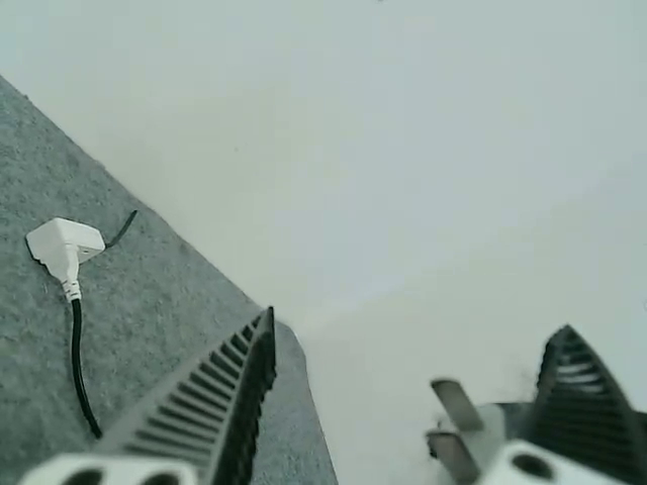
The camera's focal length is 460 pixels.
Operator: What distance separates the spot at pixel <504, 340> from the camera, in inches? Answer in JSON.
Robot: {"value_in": 26.9}
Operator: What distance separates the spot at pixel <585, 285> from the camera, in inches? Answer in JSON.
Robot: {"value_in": 26.2}
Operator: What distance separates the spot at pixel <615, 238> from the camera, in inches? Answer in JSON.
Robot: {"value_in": 26.5}
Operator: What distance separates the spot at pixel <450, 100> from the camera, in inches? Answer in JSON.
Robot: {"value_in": 21.1}
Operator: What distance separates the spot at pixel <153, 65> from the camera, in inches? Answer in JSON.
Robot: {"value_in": 16.5}
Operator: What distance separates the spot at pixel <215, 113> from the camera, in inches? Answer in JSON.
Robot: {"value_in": 18.5}
